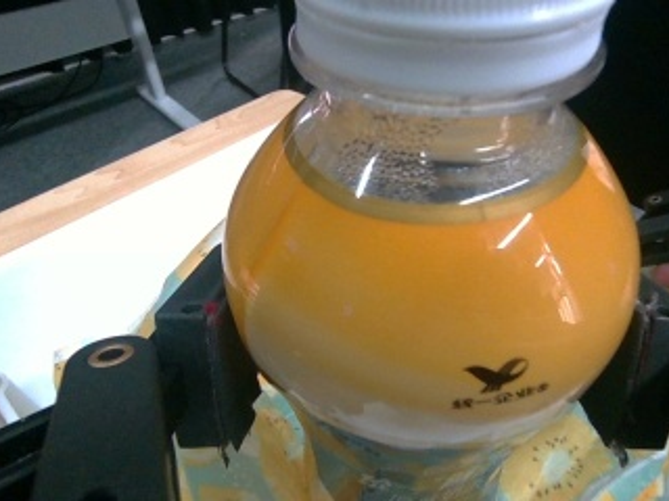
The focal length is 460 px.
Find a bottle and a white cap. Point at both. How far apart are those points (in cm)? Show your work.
Bottle: pixel (429, 247), depth ~ 5.7 cm
White cap: pixel (433, 46), depth ~ 4.9 cm
Offset across the image ~ 2.2 cm
Depth offset = 5.7 - 4.9 = 0.8 cm
Total distance = sqrt(offset across the image**2 + depth offset**2) = sqrt(2.2**2 + 0.8**2) = 2.3 cm
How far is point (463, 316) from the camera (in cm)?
5.8
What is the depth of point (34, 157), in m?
1.465
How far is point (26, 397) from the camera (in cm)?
24.2
